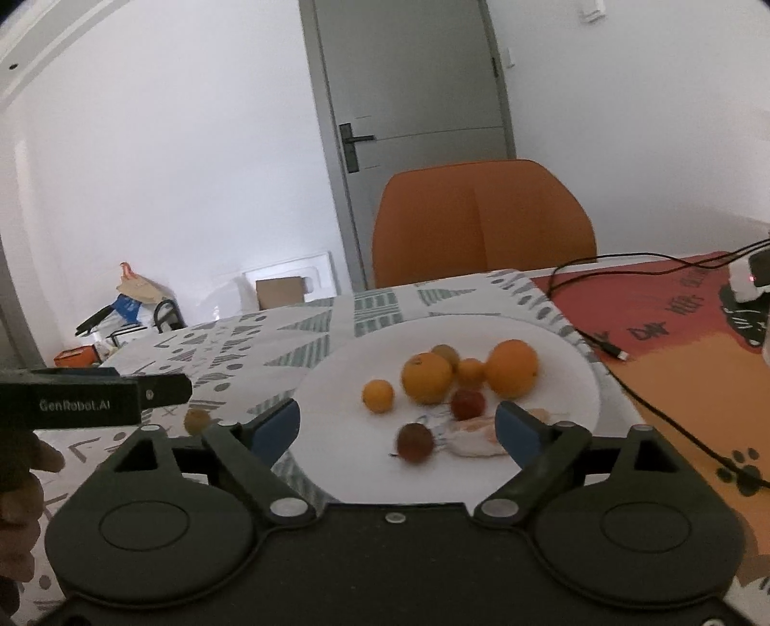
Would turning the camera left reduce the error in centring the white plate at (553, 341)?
no
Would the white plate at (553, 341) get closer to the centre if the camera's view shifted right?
yes
